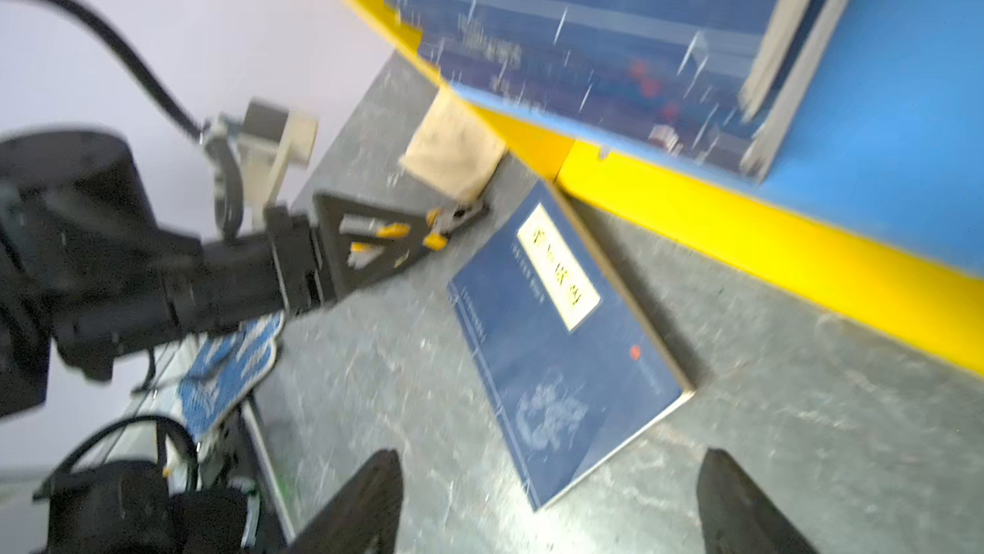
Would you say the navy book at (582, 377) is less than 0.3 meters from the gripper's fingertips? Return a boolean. true
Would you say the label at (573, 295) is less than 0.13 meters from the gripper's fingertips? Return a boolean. false
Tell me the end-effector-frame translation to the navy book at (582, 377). 0.027 meters to the right, 0.134 meters down, 0.160 meters forward
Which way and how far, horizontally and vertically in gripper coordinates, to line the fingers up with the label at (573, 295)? 0.023 meters to the right, 0.099 meters down
